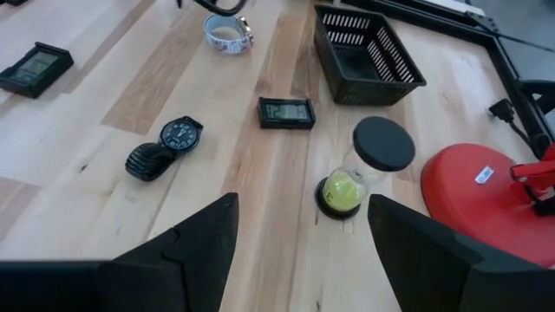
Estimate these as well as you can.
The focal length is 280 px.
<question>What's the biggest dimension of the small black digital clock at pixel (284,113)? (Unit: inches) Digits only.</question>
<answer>2.5</answer>
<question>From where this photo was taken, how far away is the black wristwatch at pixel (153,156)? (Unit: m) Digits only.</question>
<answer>0.244</answer>
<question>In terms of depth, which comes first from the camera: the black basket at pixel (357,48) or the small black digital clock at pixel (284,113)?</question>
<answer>small black digital clock</answer>
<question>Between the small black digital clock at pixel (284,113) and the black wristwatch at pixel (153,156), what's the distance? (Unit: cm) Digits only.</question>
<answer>14.5</answer>
